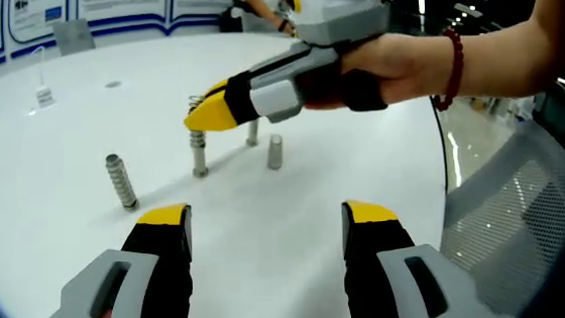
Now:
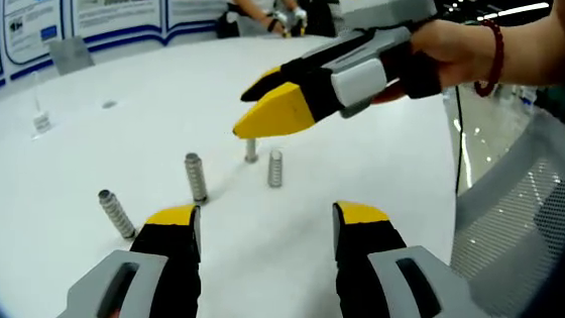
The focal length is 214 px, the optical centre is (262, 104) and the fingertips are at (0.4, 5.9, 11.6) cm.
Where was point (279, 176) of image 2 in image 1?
[279, 159]
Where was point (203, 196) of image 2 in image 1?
[204, 170]
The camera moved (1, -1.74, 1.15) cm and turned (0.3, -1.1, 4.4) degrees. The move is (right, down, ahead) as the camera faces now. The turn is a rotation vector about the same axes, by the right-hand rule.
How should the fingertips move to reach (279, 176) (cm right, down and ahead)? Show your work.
Match in image 1: (279, 159)
Lens distortion: too large to triangulate
Depth ≈ 22.7 cm
Right of the camera ≈ 2.0 cm
Down from the camera ≈ 7.9 cm
From the fingertips = (right, down, depth) - fingertips = (2.0, 7.9, 22.7) - (0.4, 5.9, 11.6) = (1.6, 2.0, 11.1) cm
Between the fingers? no
